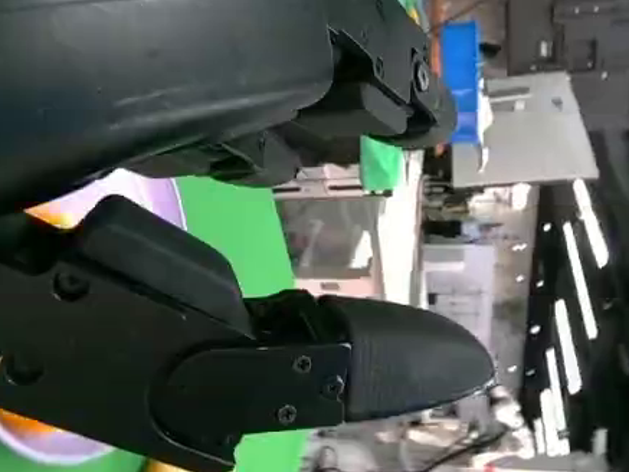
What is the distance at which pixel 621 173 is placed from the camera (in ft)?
17.846

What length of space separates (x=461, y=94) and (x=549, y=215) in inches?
195.04

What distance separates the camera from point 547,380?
5.837 metres

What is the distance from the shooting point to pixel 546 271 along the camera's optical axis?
5691 mm

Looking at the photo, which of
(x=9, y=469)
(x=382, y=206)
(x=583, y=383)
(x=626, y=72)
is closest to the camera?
(x=9, y=469)

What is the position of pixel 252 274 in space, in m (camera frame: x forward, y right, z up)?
(0.591, -0.063, -0.040)

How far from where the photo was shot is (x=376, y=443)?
2.693 m

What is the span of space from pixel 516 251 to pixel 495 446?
3.566m

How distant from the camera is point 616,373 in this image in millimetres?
5616

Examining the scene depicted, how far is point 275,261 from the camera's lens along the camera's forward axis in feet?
2.193

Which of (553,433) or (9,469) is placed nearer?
(9,469)

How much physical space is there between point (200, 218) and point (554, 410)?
6.284m

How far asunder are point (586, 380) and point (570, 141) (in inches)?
201.00

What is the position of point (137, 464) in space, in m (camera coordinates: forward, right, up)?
(0.372, -0.115, -0.150)

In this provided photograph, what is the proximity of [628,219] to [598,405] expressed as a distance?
1971 mm

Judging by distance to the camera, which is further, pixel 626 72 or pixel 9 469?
pixel 626 72

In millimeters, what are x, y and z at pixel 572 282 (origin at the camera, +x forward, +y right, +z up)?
(5630, 2626, -478)

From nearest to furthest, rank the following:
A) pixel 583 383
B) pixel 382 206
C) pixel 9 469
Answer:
pixel 9 469, pixel 382 206, pixel 583 383

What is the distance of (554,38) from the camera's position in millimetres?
2264

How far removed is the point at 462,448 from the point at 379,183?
1.857 meters

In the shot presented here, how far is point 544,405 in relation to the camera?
5.885 m

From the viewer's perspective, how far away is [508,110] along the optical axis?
1596 mm

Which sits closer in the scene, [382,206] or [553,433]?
[382,206]
